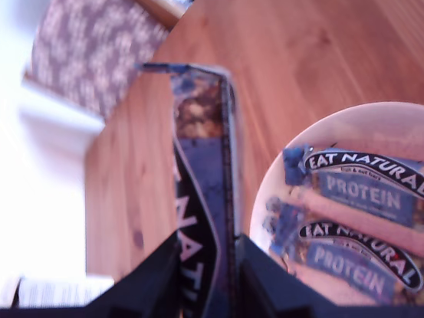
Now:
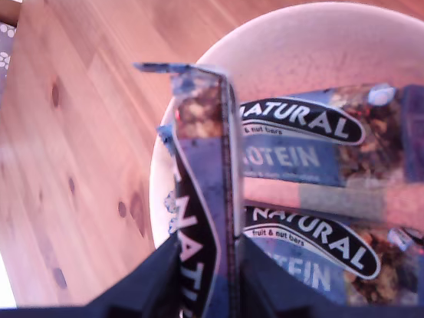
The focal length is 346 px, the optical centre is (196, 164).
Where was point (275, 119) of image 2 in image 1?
[379, 169]
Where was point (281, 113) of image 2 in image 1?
[384, 167]
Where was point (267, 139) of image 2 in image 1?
[367, 180]
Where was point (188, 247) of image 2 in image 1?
moved
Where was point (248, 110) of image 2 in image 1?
[360, 158]
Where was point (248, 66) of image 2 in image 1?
[362, 127]
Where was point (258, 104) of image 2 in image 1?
[367, 156]
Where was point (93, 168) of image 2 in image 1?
hidden
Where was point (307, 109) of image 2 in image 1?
[403, 170]
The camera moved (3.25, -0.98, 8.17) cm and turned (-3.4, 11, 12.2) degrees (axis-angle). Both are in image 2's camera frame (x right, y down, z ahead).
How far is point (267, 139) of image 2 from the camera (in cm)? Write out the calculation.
Match in image 1: (367, 180)
Lens distortion: small
With the camera's turn undone = (367, 180) rotated by (3.4, -11, -12.2) degrees = (289, 132)
Disparity in x = 289 - 267 = 22 px
Pixels from centre = 289 - 196 = 93 px
Depth = (focal length × move right - pixels from centre × move ahead) / disparity = (346 × 3.25 - 93 × 8.17) / 22 = (1124.5 - 759.81) / 22 = 364.69 / 22 = 16.6 cm
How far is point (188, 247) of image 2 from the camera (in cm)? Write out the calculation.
Match in image 1: it moved, so can't triangulate
Depth ≈ 10.0 cm
